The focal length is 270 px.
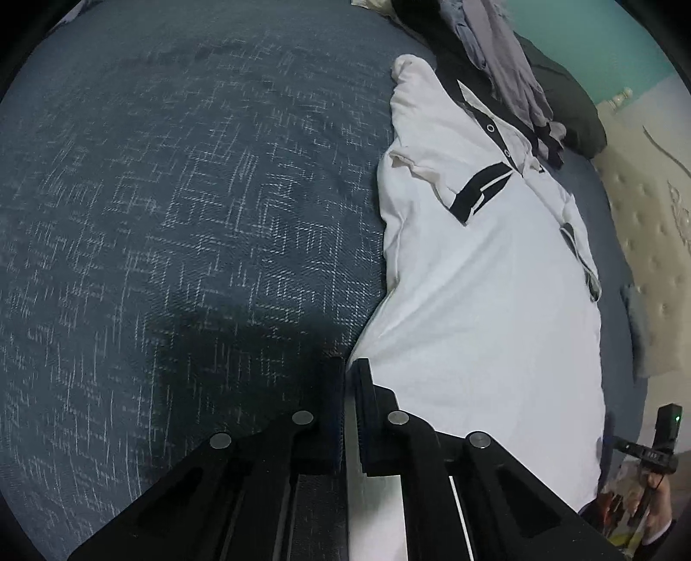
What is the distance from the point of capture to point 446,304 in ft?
0.49

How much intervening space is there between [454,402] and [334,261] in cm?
10.5

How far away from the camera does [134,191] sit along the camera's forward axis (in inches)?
4.03

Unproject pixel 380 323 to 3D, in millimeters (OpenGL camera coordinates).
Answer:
(17, -14, -127)

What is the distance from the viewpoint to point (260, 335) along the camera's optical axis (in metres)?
0.12

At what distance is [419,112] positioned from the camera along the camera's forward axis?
19.8cm

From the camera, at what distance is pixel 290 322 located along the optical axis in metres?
0.12

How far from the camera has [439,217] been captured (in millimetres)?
166

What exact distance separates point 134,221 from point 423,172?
0.18m

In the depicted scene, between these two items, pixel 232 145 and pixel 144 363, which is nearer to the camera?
pixel 144 363

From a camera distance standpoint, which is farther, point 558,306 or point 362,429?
point 558,306

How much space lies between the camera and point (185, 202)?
0.12 m

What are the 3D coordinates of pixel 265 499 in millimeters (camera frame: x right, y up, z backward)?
(-19, -48, -46)

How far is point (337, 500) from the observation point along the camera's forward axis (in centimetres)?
10.4

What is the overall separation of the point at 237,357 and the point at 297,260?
0.184 feet

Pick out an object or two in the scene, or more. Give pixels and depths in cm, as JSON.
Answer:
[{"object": "dark blue woven bedspread", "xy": [181, 225], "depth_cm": 11.2}]

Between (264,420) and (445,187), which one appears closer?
(264,420)

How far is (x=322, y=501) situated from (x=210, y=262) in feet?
0.42
